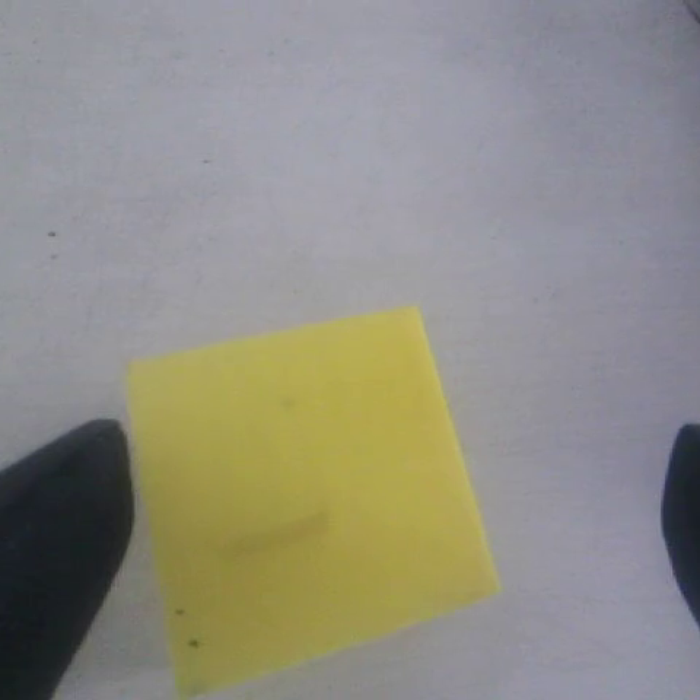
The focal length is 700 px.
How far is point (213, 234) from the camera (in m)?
0.21
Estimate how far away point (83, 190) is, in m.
0.21
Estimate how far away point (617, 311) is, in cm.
23.0
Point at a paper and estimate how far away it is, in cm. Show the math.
Pixel: (308, 495)
Opposite edges: (275, 334), (340, 648)
Apparent span = sqrt((340 - 275)^2 + (648 - 334)^2) = 321 px
Physical span ≈ 6.0 cm
Distance from the camera = focal length * physical span / apparent span = 700 * 6.0 / 321 = 13.1 cm
